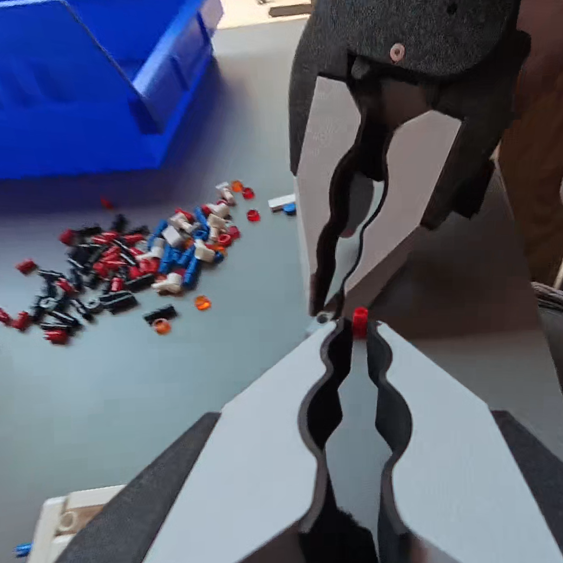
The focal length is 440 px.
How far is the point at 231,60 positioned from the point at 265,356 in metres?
0.345

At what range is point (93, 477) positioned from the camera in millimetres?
194

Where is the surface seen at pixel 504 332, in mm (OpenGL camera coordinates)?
(107, -24, -192)

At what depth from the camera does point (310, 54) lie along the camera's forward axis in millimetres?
206

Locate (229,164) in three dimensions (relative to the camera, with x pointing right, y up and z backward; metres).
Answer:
(-0.031, 0.077, -0.350)

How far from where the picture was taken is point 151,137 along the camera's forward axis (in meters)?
0.353

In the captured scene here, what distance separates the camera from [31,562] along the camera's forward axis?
16.6 cm

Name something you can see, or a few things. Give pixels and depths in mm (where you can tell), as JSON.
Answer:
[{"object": "blue bin", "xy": [12, 40], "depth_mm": 310}, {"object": "small red pin", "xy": [359, 320]}]

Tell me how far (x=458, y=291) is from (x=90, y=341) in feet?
0.647

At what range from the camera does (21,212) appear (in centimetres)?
36.3

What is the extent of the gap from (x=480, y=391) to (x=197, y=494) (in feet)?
0.467

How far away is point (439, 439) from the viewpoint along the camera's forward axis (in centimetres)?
7.9

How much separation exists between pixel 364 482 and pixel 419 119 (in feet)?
0.478

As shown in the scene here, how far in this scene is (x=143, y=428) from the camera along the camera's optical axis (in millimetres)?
206

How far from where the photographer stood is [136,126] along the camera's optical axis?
0.339 metres
